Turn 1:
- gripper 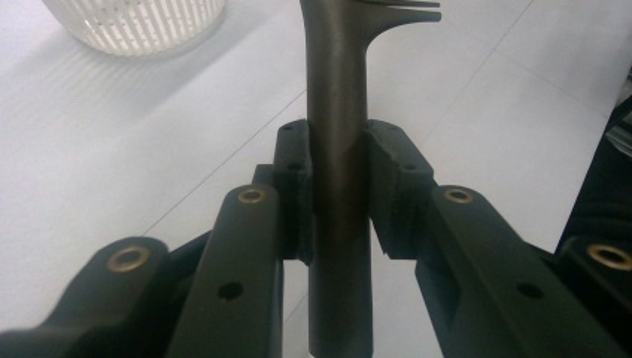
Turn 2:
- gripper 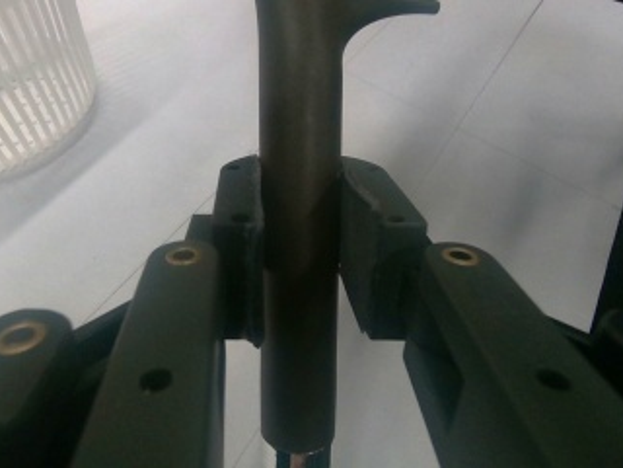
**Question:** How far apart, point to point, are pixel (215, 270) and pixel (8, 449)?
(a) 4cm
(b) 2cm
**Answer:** (a)

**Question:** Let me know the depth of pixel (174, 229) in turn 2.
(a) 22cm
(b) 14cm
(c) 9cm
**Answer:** (a)

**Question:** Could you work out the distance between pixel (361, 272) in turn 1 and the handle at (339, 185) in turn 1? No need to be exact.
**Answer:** 3cm

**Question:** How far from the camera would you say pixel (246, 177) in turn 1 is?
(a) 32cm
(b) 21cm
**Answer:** (b)

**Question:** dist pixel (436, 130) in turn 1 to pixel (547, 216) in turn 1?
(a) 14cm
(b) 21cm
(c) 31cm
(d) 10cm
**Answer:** (d)

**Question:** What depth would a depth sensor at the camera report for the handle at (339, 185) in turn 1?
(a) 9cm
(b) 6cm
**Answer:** (a)

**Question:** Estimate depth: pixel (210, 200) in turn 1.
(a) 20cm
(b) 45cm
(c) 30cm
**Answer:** (a)

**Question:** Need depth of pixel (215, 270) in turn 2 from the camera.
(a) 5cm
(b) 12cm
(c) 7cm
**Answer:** (c)

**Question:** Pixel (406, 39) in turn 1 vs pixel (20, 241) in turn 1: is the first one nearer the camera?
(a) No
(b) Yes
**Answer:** (a)

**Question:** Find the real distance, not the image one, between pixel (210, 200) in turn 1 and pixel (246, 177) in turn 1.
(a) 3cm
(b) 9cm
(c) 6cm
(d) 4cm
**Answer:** (a)

